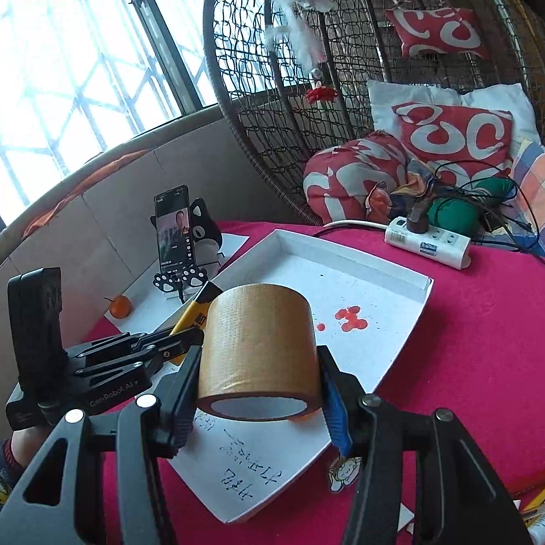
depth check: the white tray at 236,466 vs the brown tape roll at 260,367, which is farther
The white tray
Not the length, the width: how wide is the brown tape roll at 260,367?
0.046 metres
